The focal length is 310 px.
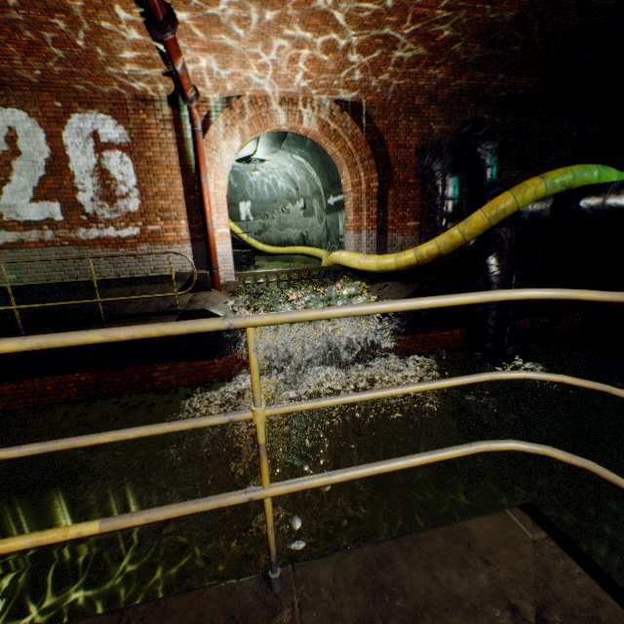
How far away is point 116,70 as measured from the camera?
5859mm

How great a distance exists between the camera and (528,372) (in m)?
1.41

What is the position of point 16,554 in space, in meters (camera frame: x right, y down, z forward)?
(-5.74, 4.70, 6.05)

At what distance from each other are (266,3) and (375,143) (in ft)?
13.3

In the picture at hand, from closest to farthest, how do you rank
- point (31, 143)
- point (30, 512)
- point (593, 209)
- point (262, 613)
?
point (262, 613) < point (593, 209) < point (30, 512) < point (31, 143)

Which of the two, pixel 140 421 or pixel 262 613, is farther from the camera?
pixel 140 421

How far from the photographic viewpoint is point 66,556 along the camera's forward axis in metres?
6.17

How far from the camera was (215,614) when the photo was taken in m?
1.36

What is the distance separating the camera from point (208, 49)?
18.1 ft

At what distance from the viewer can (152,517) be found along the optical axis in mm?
1211

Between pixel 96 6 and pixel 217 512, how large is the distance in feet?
29.7

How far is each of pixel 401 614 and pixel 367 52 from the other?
25.3 feet

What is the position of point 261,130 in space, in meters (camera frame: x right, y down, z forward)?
(-1.20, -4.33, 7.43)

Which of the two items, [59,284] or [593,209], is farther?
[59,284]

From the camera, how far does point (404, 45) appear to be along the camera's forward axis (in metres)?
5.74

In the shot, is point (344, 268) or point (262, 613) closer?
point (262, 613)

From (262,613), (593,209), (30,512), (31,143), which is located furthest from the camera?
(31,143)

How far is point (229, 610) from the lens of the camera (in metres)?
1.38

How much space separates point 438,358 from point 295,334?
133 inches

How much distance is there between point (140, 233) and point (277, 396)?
488 centimetres

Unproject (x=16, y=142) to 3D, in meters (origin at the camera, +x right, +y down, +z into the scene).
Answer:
(-6.01, -3.44, 6.34)

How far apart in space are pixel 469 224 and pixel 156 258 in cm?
687

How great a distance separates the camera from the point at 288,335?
6.38 m
